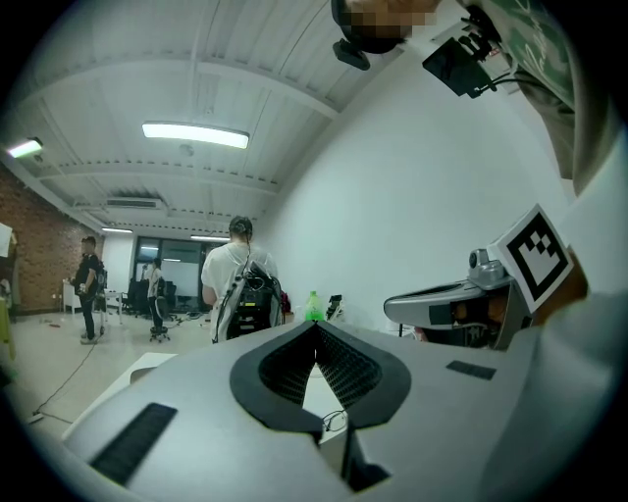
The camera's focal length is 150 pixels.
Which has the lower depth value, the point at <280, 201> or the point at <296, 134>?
The point at <296, 134>.
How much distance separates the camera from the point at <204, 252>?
About 4.18 meters.
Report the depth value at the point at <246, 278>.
About 0.70 meters.
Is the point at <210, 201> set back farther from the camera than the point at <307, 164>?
Yes.
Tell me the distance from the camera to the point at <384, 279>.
About 0.79 meters.
